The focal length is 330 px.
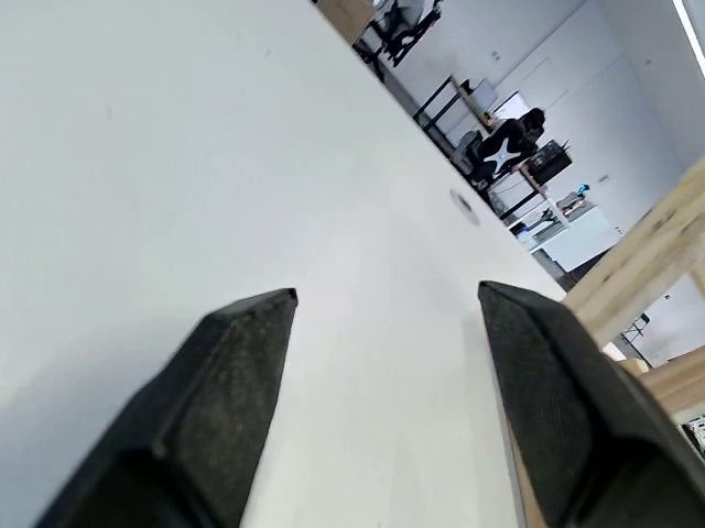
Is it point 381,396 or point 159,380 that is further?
point 381,396

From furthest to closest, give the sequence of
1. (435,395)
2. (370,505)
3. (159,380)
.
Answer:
(435,395), (370,505), (159,380)

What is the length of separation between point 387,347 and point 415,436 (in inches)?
1.56

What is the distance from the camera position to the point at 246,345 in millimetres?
69

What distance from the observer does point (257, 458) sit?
7.3 cm

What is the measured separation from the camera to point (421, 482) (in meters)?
0.124

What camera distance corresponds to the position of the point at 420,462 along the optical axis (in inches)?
5.09

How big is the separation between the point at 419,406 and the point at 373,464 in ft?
0.128

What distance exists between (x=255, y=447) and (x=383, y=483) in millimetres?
60

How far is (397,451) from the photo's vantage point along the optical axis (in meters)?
0.125

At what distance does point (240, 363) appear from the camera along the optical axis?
6.7 cm

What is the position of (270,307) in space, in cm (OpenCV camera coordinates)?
(-2.5, 0.6, 8.1)

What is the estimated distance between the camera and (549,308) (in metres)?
0.069

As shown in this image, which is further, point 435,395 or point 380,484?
point 435,395

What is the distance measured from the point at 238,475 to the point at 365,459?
0.190 feet

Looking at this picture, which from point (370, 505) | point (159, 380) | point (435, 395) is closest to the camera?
point (159, 380)

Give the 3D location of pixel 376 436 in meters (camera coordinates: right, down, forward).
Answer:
(0.001, 0.057, 0.122)

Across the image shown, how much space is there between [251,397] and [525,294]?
67mm

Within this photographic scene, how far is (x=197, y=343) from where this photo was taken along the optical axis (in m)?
0.062

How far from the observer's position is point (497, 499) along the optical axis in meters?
0.146

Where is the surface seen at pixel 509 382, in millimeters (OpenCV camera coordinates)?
(32, 24, 79)

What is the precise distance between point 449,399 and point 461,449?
0.023 m

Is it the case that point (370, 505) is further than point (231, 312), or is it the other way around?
point (370, 505)
